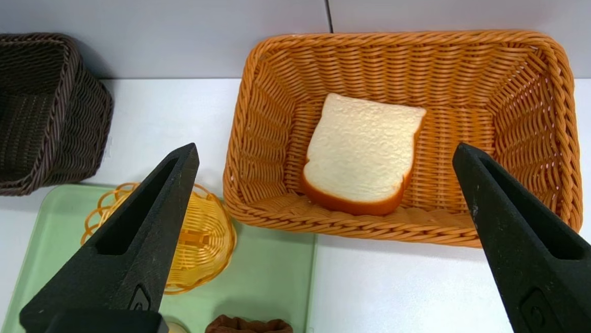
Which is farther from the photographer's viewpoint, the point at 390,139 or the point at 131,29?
the point at 131,29

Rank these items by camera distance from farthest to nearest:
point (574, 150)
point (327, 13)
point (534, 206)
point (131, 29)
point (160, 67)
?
point (160, 67) > point (131, 29) > point (327, 13) > point (574, 150) > point (534, 206)

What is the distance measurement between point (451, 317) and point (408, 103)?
0.229 metres

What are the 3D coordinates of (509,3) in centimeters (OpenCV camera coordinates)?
(17.8, -13.6, 27.4)

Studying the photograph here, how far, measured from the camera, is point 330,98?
14.71 inches

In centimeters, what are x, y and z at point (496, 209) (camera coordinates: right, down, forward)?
(5.4, 1.2, 8.9)

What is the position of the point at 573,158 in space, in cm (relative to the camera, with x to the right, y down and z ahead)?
(21.9, -0.6, 25.9)

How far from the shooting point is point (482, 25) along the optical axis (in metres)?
0.303

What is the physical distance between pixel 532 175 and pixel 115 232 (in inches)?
12.88

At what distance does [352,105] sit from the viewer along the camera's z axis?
36.3cm

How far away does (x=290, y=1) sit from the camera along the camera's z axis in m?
0.304

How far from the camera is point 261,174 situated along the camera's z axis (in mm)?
350

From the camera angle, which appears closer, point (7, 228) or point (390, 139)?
point (390, 139)

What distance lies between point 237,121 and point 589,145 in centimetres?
36.8

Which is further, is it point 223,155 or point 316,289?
point 223,155

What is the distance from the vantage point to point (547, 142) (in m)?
0.280

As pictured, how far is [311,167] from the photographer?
1.044ft

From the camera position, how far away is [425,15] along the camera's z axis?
11.76 inches

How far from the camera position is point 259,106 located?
1.151 ft

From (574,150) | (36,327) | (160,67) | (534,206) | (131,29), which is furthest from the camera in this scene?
(160,67)

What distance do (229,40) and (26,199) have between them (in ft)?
1.250

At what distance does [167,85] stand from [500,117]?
0.426 metres

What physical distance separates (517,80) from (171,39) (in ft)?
1.217
